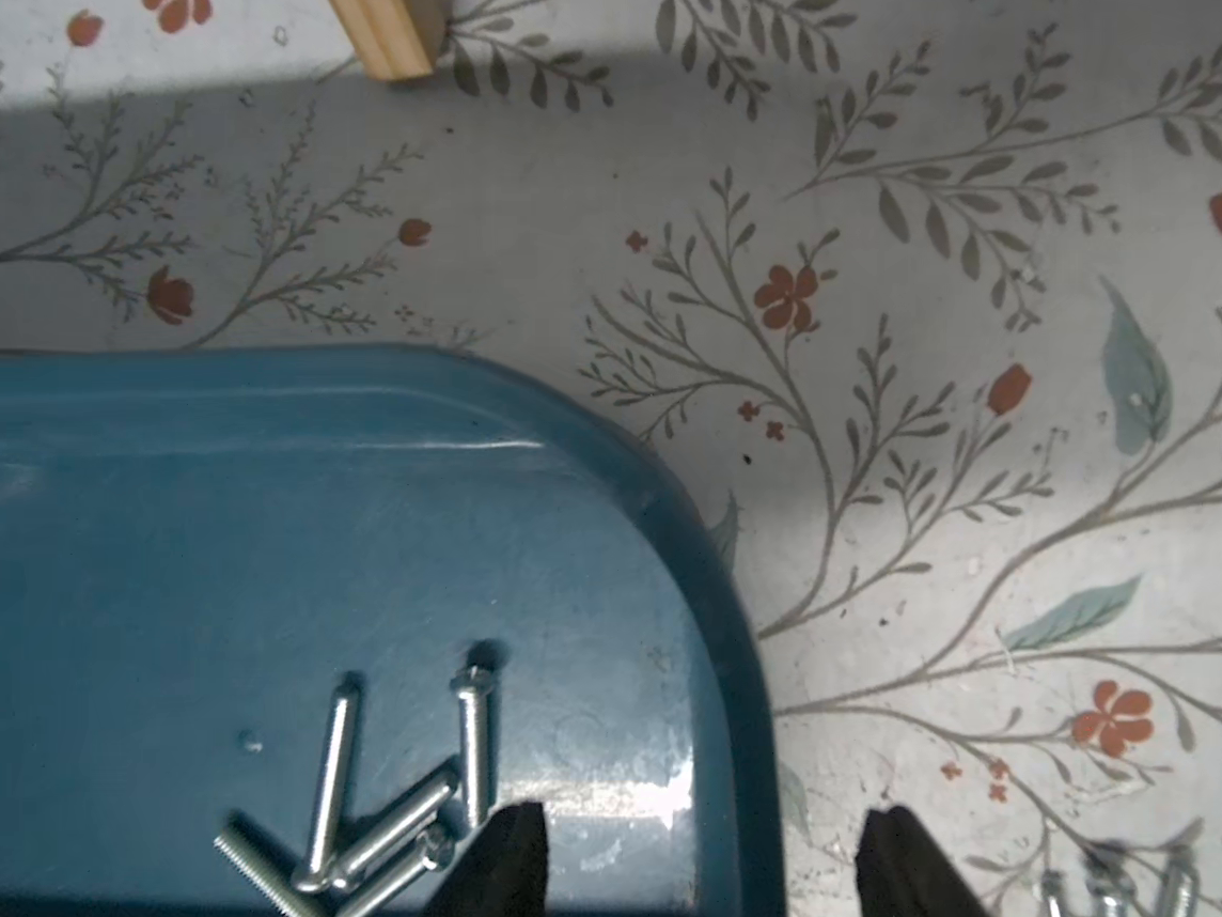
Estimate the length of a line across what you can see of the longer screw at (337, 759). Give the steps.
Actual size ≈ 4.9 cm
Edges: (308, 892), (354, 684)
Apparent size = √((354 - 308)² + (892 - 684)²) = 213 px
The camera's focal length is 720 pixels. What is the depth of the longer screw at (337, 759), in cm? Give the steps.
Depth = focal length × actual size / apparent size = 720 × 4.9 / 213 = 16.6 cm
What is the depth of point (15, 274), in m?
0.17
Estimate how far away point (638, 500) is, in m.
0.09
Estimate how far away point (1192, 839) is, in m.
0.15
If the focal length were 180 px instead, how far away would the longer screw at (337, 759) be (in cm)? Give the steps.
Depth = focal length × actual size / apparent size = 180 × 4.9 / 213 = 4.1 cm
